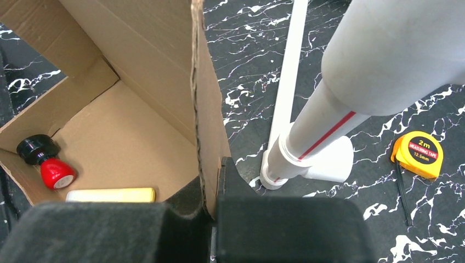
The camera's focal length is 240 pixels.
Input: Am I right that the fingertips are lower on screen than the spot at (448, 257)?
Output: No.
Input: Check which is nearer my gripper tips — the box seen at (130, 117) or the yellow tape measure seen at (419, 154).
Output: The box.
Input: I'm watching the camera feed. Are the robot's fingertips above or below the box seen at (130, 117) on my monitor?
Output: Below.
